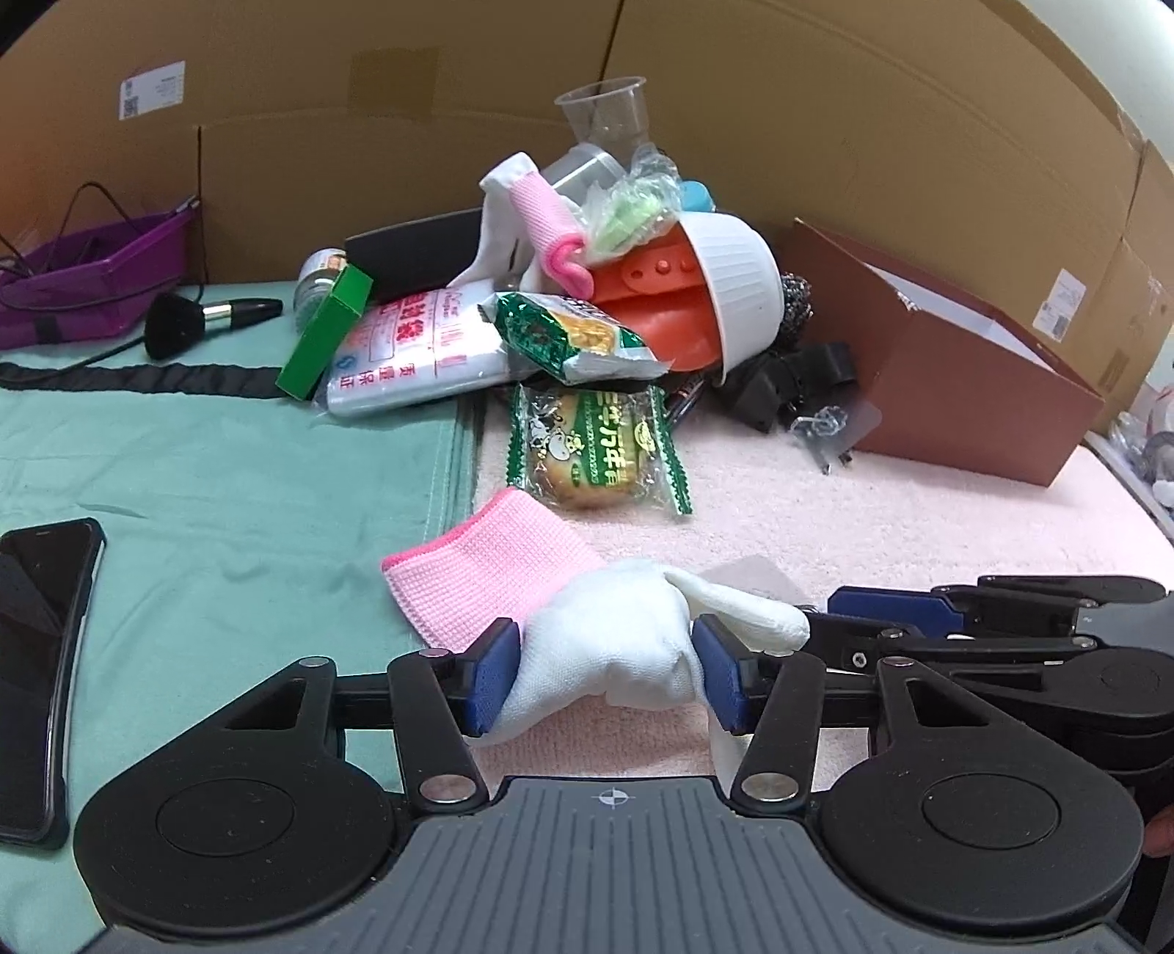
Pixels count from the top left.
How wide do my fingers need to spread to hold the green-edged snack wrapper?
5.4cm
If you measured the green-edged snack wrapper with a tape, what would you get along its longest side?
8.0cm
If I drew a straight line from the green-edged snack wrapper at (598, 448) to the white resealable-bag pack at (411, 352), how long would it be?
11.7cm
